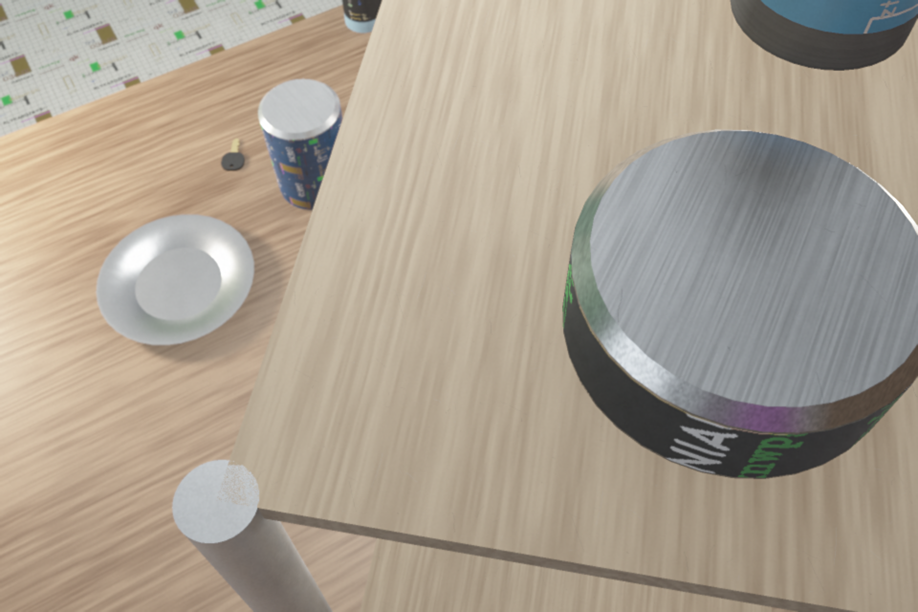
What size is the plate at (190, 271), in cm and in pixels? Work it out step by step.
Actual size ≈ 14.3 cm
Edges: (103, 315), (247, 243)
Size in the image = √((247 − 103)² + (315 − 243)²) = 161 px
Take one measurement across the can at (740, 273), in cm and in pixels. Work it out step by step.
Actual size ≈ 8.6 cm
Edges: (740, 130), (740, 477)
Size in the image = 477 − 130 = 347 px
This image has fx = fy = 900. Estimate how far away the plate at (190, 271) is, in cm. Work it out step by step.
Depth = focal length × actual size ÷ size in the image = 900 × 14.3 ÷ 161 = 79.9 cm
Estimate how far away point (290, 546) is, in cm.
25.2
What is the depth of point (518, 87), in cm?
28.6
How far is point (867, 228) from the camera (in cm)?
21.1
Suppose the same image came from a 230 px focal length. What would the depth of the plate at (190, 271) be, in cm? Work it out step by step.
Depth = focal length × actual size ÷ size in the image = 230 × 14.3 ÷ 161 = 20.4 cm
